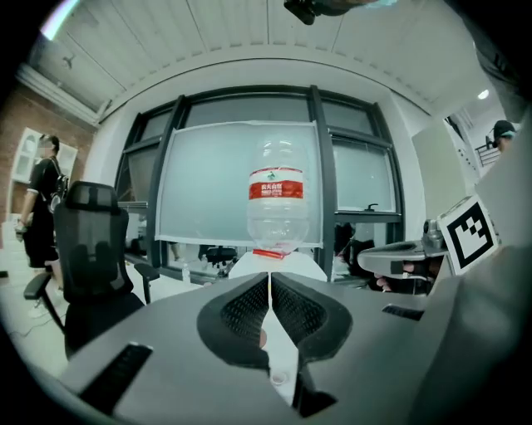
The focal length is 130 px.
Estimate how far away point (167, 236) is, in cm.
105.4
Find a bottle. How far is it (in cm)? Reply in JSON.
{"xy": [278, 212], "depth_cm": 38.4}
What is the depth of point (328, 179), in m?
0.973
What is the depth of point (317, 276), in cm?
32.6
